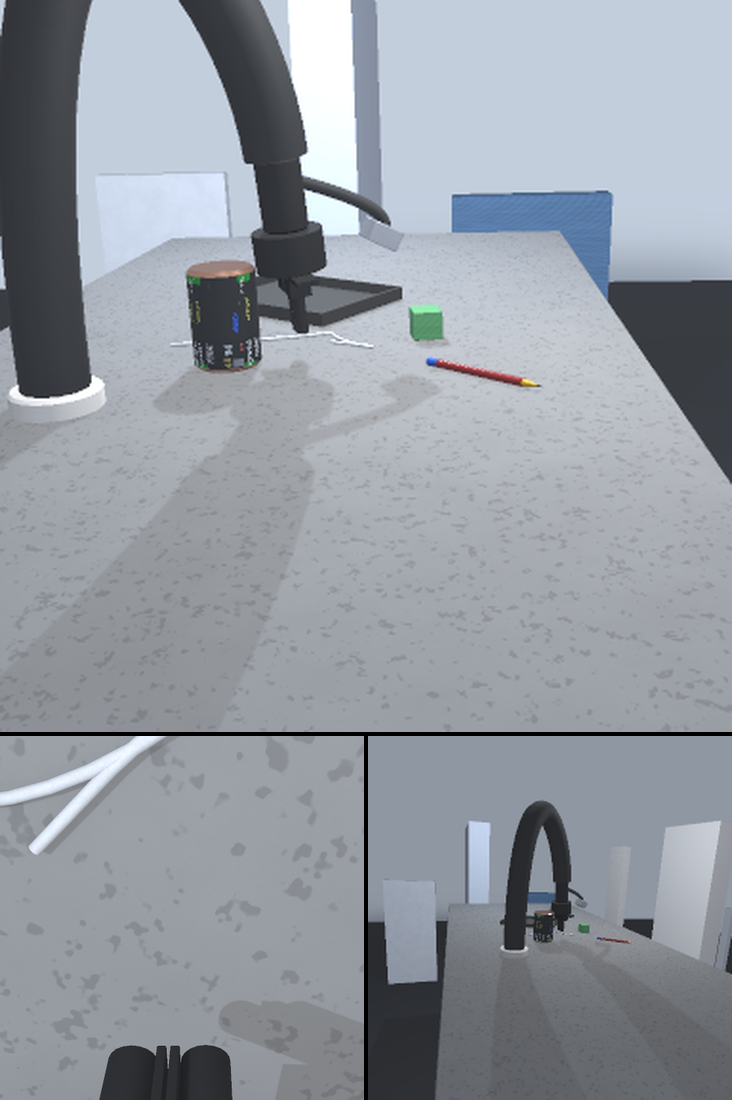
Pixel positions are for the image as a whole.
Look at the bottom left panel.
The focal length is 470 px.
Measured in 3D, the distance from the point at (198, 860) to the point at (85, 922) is 4 centimetres.
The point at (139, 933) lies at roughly 14 centimetres from the camera.
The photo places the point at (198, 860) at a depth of 13 centimetres.
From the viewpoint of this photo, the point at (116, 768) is 11 centimetres away.
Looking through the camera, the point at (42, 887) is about 14 centimetres away.
